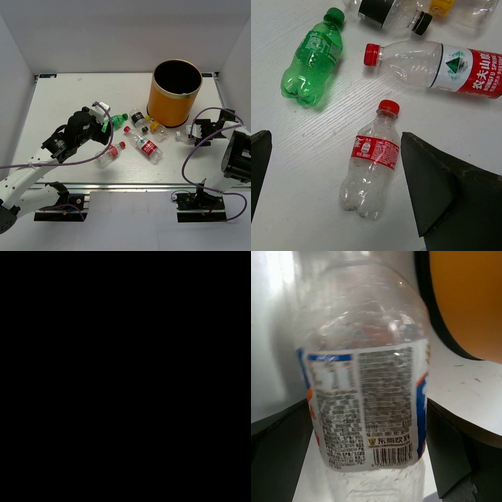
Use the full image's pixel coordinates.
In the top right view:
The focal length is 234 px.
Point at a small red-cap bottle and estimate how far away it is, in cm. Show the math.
Location: (372, 156)
Opposite edges: (357, 212), (391, 100)
Apparent span = √((391 − 357)² + (212 − 100)²) = 117 px
Physical span ≈ 15.5 cm
Depth = focal length × physical span ÷ apparent span = 234 × 15.5 ÷ 117 = 31.0 cm
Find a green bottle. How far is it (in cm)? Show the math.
Location: (313, 62)
Opposite edges: (298, 47), (336, 64)
Apparent span = √((336 − 298)² + (64 − 47)²) = 42 px
Physical span ≈ 5.9 cm
Depth = focal length × physical span ÷ apparent span = 234 × 5.9 ÷ 42 = 32.9 cm
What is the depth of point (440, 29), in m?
0.374
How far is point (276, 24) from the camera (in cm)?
39.6
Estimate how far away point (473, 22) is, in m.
0.346
